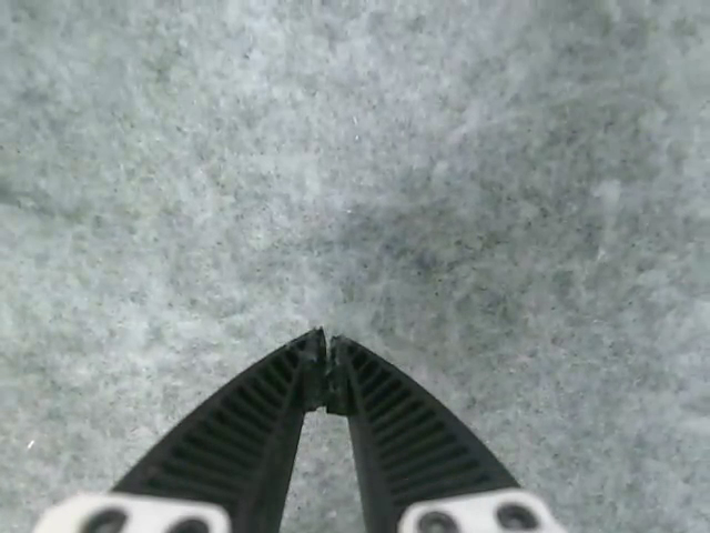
Input: In this image, is the point at (x=355, y=329) over 30 cm away from the camera?
Output: no
Input: Say the depth of the point at (x=291, y=490).
Output: 14.6 cm
Input: How far does the point at (x=396, y=228) sit from the point at (x=80, y=180)?
Output: 8.7 cm
